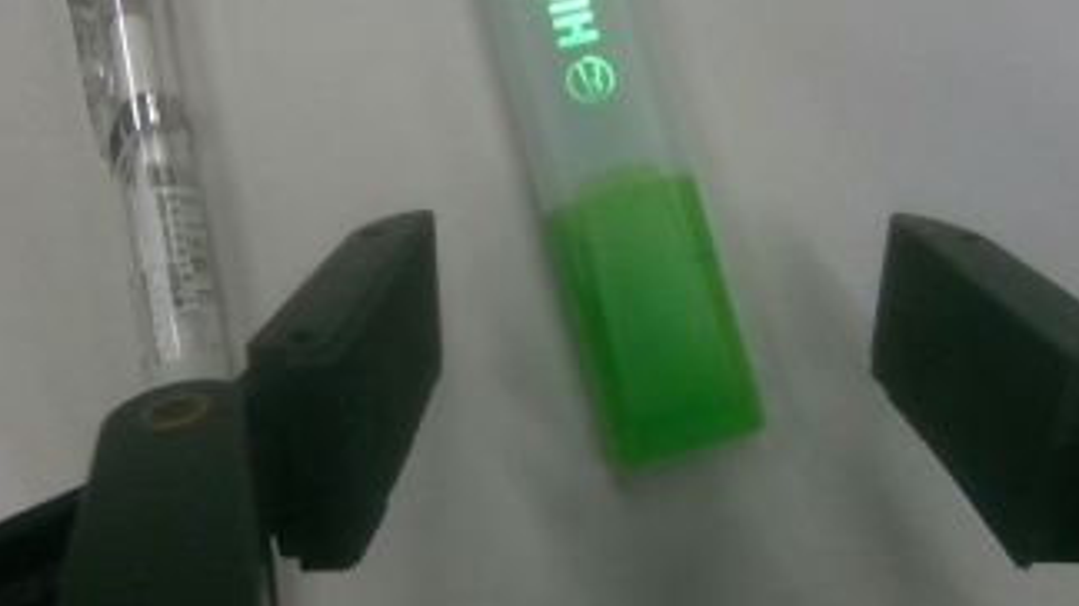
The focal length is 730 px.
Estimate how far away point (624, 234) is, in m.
0.106
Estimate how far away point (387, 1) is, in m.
0.129
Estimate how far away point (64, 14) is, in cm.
12.9
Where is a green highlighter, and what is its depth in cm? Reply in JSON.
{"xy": [667, 374], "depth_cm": 10.2}
